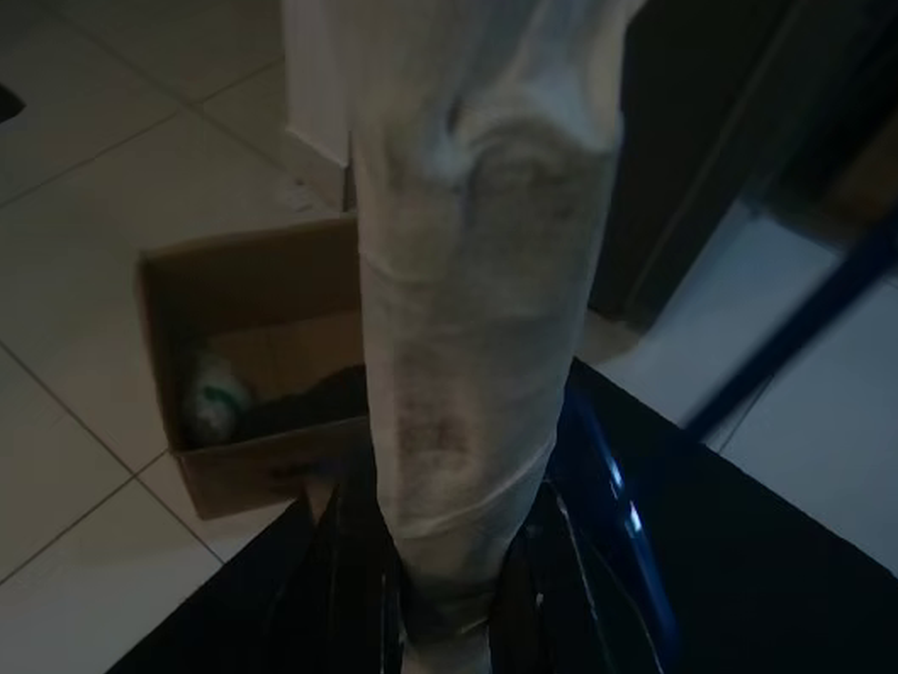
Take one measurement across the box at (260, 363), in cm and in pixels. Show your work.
Physical span ≈ 31.2 cm
Opposite edges: (243, 235), (280, 499)
Apparent span = √((280 − 243)² + (499 − 235)²) = 267 px
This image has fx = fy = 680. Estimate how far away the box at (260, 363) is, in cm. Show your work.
Depth = focal length × physical span ÷ apparent span = 680 × 31.2 ÷ 267 = 79.5 cm
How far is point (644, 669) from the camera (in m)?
0.065
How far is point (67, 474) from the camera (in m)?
0.815
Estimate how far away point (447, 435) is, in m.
0.062
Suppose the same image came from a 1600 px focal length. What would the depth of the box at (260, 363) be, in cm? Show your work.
Depth = focal length × physical span ÷ apparent span = 1600 × 31.2 ÷ 267 = 187.0 cm
